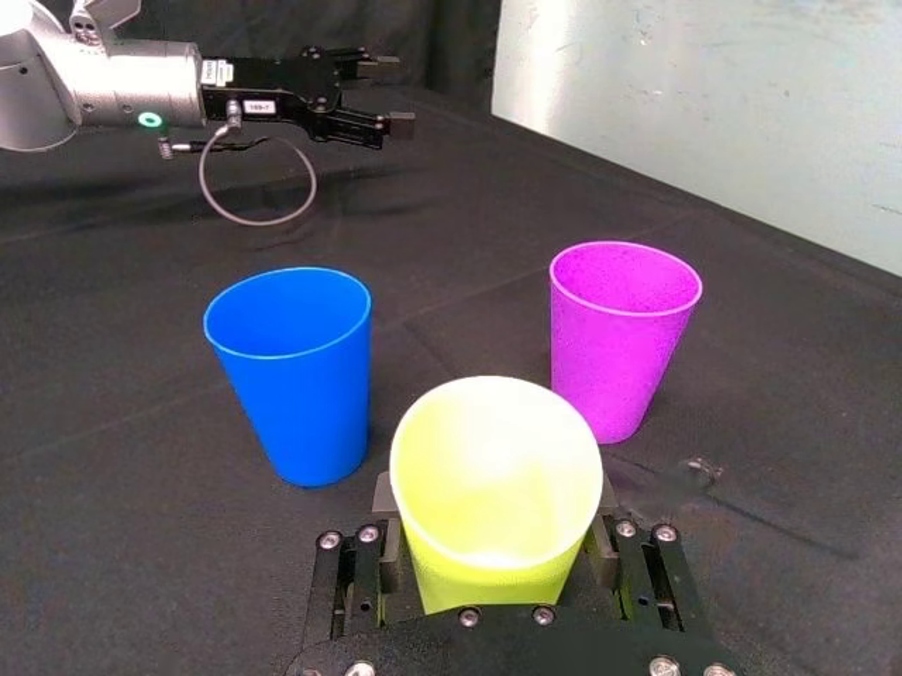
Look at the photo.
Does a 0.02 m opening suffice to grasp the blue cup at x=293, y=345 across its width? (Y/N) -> N
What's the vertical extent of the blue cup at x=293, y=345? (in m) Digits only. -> 0.082
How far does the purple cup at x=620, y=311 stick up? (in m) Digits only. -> 0.083
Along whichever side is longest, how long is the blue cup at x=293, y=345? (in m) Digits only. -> 0.091
